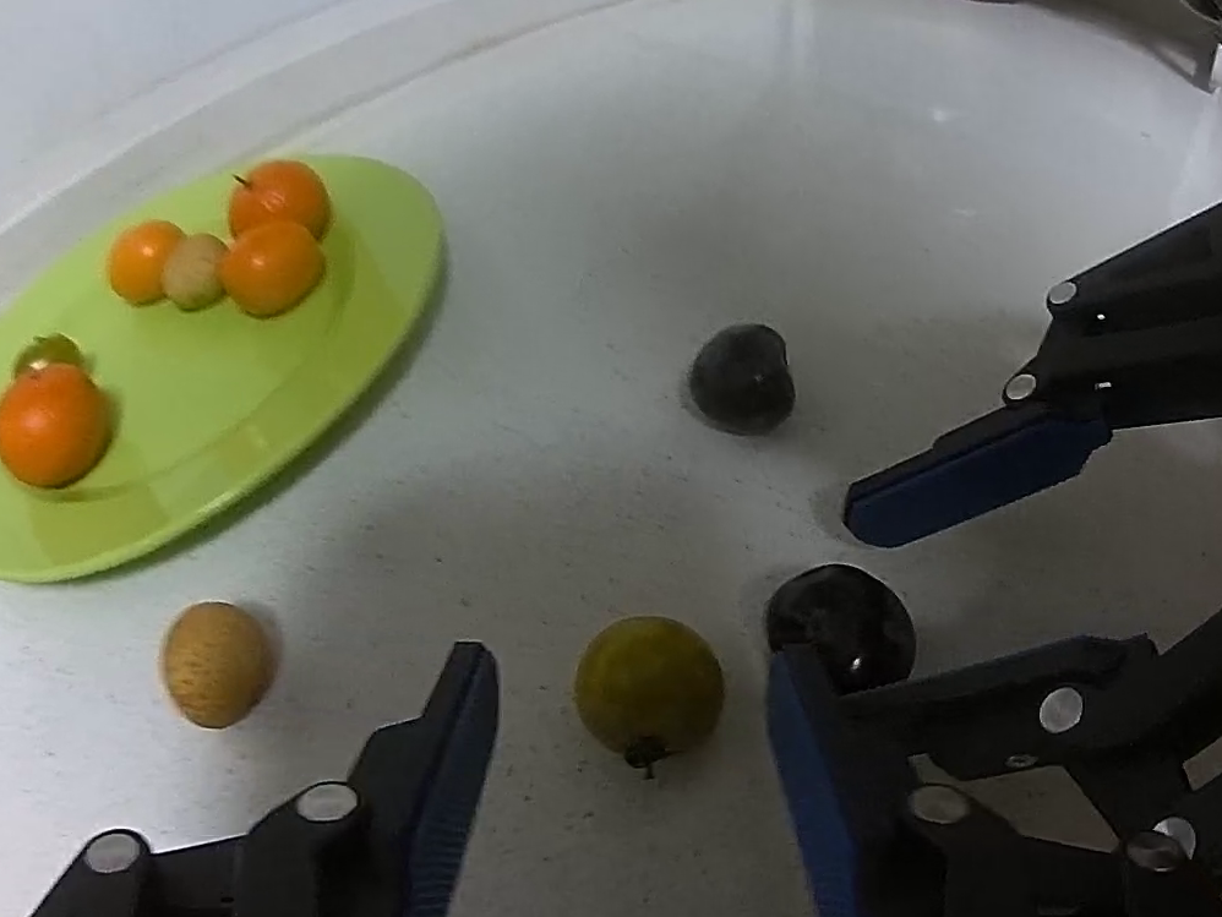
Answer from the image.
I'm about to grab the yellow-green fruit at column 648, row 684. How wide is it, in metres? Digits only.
0.029
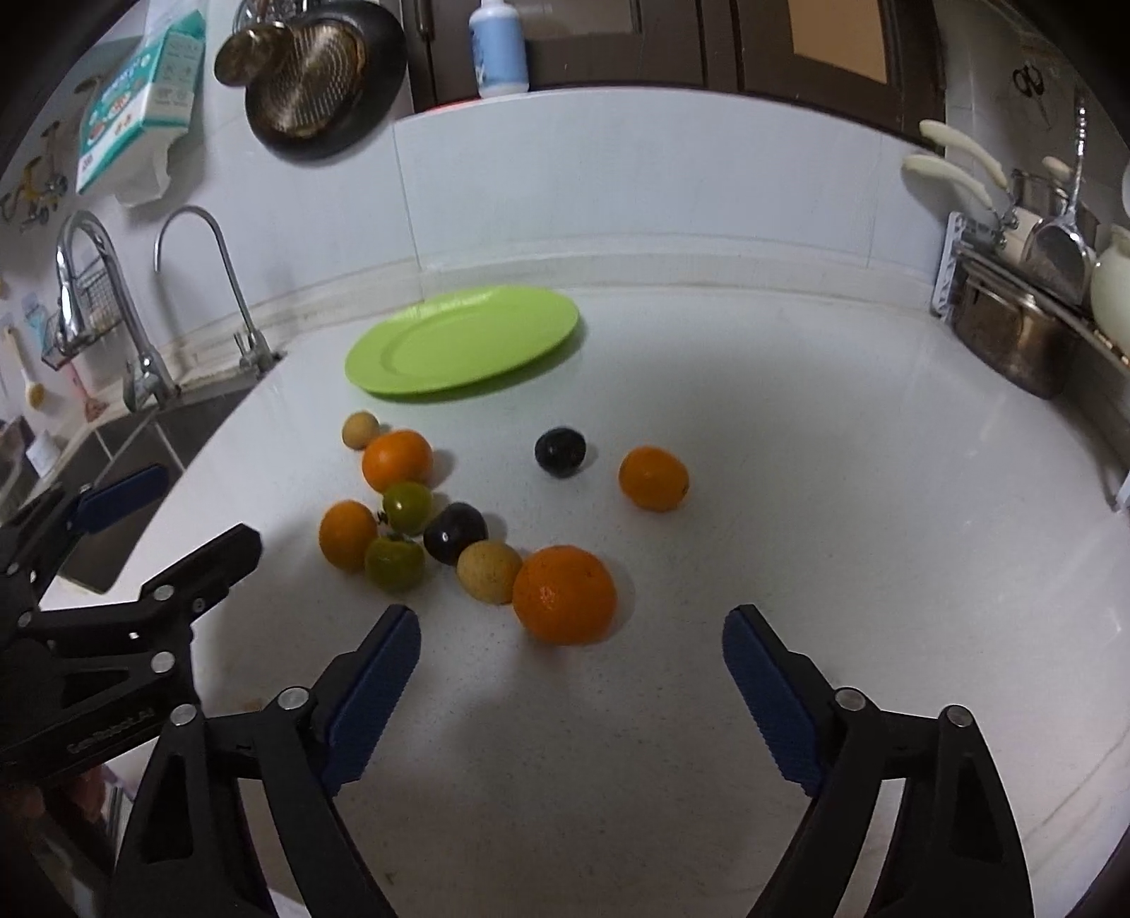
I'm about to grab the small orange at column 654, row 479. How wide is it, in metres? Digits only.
0.036
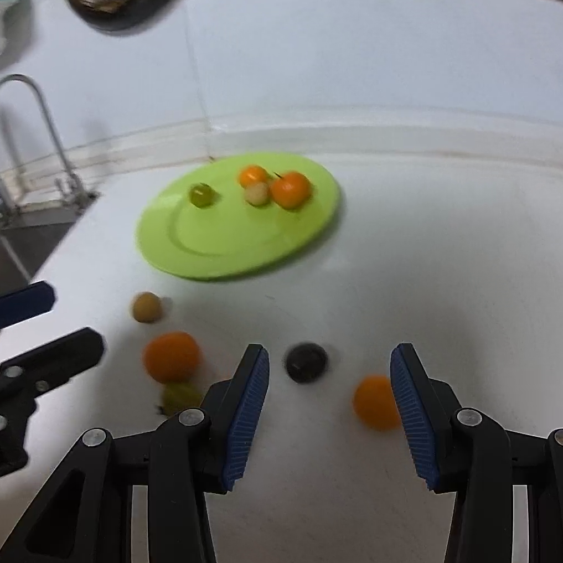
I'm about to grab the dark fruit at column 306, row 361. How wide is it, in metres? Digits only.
0.028
